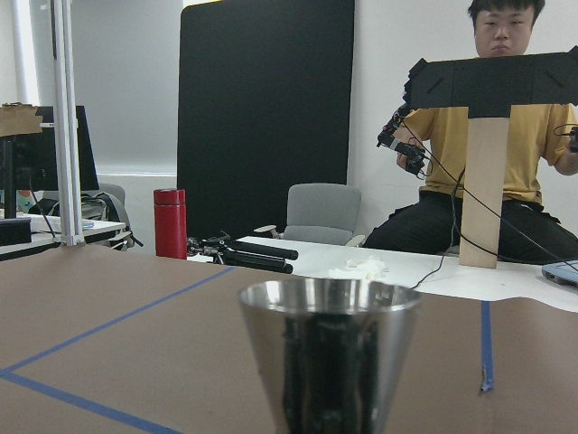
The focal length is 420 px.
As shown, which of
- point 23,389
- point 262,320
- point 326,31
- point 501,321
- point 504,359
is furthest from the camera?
point 326,31

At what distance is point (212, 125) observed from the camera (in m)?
2.729

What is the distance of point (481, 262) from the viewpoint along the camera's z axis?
44.38 inches

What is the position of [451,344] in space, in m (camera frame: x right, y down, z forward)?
(0.172, 0.133, 0.447)

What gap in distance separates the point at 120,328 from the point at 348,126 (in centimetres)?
213.2

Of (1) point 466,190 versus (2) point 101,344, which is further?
(1) point 466,190

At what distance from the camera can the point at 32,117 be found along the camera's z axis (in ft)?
4.984

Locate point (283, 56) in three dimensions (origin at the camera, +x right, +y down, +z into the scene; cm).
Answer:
(-3.8, -97.0, 250.2)

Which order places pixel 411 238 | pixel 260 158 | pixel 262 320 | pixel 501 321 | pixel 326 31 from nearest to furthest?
1. pixel 262 320
2. pixel 501 321
3. pixel 411 238
4. pixel 326 31
5. pixel 260 158

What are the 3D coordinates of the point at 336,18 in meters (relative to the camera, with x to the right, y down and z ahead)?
(0.265, -1.135, 2.373)

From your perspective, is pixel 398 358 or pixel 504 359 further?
pixel 504 359

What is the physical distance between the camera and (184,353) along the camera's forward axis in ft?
1.386

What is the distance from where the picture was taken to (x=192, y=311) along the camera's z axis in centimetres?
53.4

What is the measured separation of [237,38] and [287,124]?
2.029ft

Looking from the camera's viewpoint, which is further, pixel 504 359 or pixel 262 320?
pixel 504 359

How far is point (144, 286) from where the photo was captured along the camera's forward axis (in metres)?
0.630

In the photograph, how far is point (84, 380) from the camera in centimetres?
37.2

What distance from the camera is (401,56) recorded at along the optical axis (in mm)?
2347

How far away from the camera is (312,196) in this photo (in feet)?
7.799

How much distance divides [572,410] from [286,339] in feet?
0.904

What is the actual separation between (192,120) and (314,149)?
86.7 centimetres

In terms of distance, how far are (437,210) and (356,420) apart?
1.320m

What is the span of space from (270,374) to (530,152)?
1547 mm
